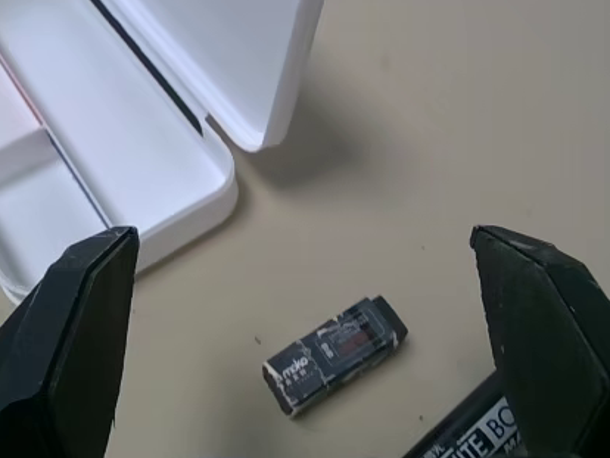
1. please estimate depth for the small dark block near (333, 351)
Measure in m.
Approximately 0.169 m.
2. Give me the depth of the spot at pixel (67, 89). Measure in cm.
Approximately 21.6 cm.
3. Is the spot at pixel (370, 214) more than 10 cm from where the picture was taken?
Yes.
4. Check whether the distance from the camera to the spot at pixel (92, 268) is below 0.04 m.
No.
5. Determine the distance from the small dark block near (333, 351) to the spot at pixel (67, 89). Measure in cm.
Approximately 14.2 cm.
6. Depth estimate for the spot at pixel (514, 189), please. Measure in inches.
Approximately 8.3 in.
